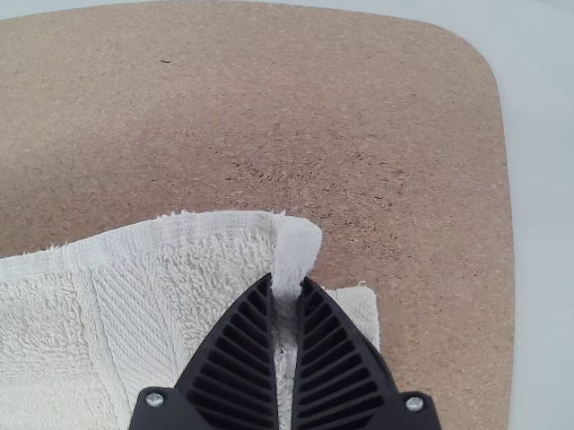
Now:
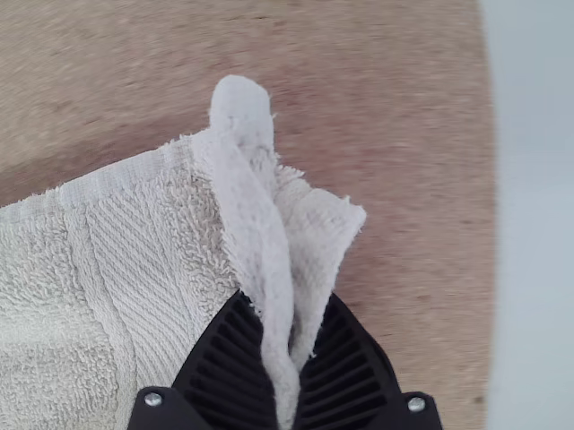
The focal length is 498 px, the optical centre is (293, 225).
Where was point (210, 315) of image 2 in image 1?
hidden
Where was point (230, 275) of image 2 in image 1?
hidden
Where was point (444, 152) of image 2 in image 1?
[487, 302]
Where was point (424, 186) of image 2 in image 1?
[473, 322]
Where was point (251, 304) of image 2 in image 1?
hidden
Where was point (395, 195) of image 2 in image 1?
[456, 325]
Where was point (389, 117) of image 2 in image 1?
[459, 277]
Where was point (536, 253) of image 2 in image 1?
[533, 370]
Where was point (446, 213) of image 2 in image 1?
[483, 339]
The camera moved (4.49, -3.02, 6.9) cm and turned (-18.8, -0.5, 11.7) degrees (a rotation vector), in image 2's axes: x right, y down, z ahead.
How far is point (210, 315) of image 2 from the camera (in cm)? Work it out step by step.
Same point in image 1: hidden, so can't triangulate
Depth by eye ≈ 12.9 cm
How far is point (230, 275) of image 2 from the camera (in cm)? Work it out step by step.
Same point in image 1: hidden, so can't triangulate
Depth by eye ≈ 12.7 cm
